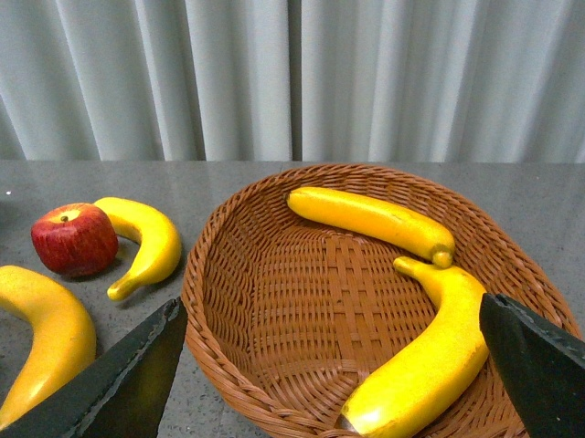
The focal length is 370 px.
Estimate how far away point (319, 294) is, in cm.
32.1
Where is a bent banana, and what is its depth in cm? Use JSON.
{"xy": [430, 360], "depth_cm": 21.2}
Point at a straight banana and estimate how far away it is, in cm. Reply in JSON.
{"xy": [370, 220], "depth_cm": 37.3}
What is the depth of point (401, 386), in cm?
19.8
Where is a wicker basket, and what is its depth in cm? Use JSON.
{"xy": [266, 302], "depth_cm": 31.0}
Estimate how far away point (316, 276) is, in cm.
34.2
